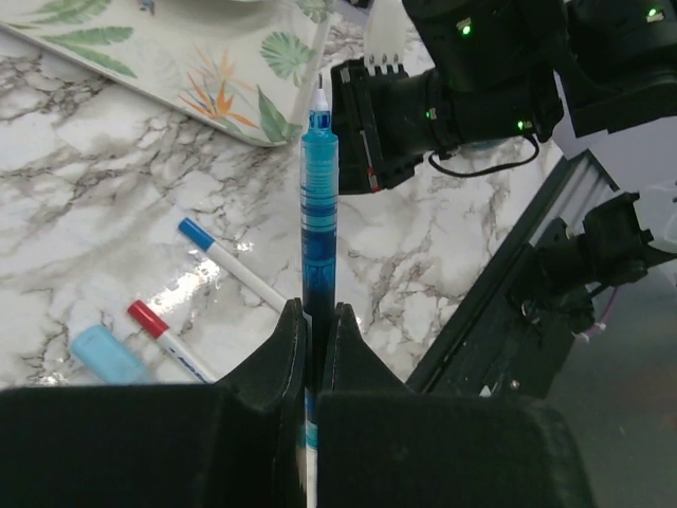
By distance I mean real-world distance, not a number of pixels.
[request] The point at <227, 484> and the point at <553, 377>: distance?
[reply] 537 millimetres
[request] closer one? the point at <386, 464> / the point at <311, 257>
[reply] the point at <386, 464>
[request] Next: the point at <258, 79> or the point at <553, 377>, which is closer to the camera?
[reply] the point at <258, 79>
